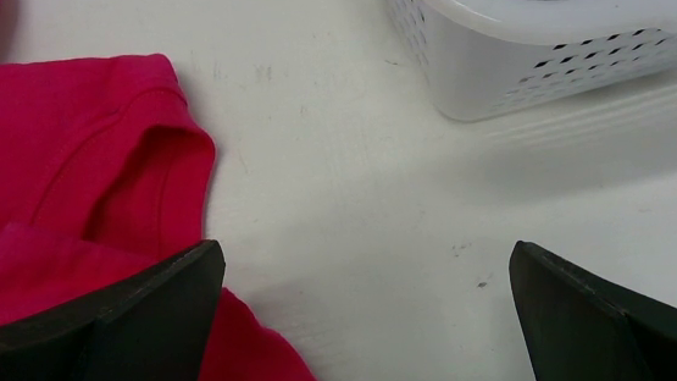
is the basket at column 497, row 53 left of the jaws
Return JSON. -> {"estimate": false}
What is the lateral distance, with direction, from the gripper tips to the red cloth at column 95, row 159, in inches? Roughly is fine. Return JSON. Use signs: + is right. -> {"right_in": -4}
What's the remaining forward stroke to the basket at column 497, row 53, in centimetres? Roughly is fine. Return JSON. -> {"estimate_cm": 5}
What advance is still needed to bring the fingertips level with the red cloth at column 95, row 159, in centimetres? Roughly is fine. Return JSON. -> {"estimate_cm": 5}
